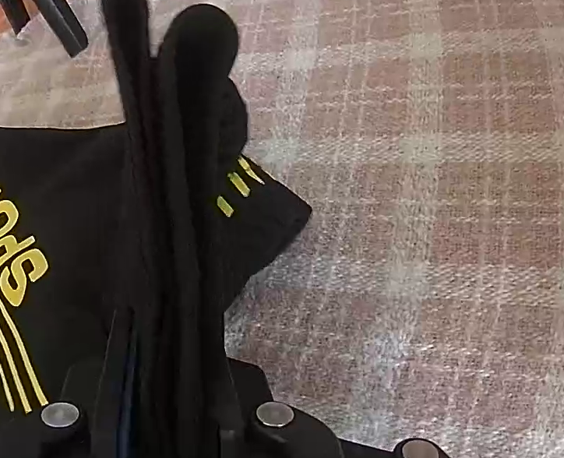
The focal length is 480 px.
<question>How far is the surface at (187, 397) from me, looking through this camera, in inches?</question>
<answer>Around 3.2 in.</answer>
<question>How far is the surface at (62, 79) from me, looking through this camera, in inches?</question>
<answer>Around 8.9 in.</answer>
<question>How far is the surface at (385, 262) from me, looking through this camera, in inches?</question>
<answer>Around 4.8 in.</answer>
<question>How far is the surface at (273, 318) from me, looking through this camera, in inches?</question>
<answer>Around 5.0 in.</answer>
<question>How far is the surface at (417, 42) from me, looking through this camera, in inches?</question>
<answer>Around 5.7 in.</answer>
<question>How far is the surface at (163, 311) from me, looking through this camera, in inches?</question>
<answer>Around 3.2 in.</answer>
